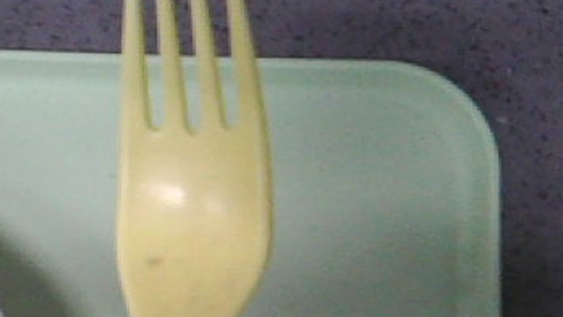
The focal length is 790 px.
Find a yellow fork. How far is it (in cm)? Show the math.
Pixel: (194, 204)
Edges: (123, 291), (253, 291)
Span in pixels = 253 - 123 = 130 px
True span ≈ 1.9 cm
Depth = focal length × true span / span in pixels = 790 × 1.9 / 130 = 11.5 cm
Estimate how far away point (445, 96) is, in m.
0.25
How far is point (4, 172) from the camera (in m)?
0.26
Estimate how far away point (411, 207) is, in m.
0.25
